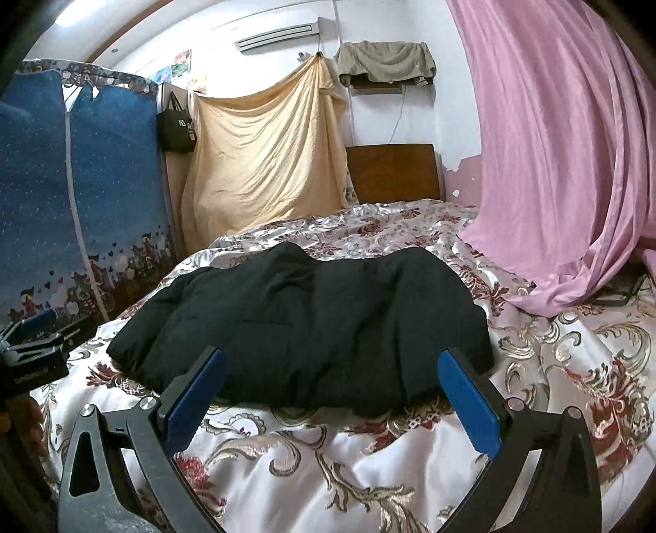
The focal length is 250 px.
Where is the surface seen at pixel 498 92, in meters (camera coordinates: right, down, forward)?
(0.638, -0.697, 0.588)

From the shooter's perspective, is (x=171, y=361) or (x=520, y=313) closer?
(x=171, y=361)

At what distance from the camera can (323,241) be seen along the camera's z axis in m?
0.993

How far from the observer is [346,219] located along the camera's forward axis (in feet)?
4.811

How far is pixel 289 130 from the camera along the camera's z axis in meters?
1.572

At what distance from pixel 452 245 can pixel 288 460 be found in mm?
760

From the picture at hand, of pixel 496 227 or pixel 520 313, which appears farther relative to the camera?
pixel 496 227

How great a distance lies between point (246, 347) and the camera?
0.241 m

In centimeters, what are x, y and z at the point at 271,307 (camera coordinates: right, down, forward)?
(-6.4, 3.4, 27.5)

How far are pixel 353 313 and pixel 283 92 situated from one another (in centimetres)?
204.8

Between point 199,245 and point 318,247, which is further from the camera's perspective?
point 199,245

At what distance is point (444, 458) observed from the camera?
0.399ft

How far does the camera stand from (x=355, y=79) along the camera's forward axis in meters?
1.541

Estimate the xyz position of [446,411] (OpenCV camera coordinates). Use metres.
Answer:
(0.121, 0.138, 0.212)

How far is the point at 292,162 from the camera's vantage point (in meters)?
1.558

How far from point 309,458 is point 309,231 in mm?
987

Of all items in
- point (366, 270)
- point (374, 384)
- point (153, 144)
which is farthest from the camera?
point (153, 144)

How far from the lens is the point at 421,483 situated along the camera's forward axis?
4.23 inches

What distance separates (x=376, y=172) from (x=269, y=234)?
1130 mm

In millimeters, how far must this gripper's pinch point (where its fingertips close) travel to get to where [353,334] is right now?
123

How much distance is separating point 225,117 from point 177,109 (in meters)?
0.417

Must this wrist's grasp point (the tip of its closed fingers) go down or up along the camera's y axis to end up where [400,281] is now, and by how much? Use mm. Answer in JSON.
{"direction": "up", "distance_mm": 31}

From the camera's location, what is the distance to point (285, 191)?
4.993 ft

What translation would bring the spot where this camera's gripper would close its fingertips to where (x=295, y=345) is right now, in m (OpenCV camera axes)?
(-0.033, 0.030, 0.109)

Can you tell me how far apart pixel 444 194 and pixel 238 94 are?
1.942m

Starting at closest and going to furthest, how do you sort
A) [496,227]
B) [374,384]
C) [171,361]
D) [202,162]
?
[374,384] → [171,361] → [496,227] → [202,162]

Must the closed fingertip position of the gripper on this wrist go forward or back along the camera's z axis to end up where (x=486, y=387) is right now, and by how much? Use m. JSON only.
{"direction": "back", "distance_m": 0.057}
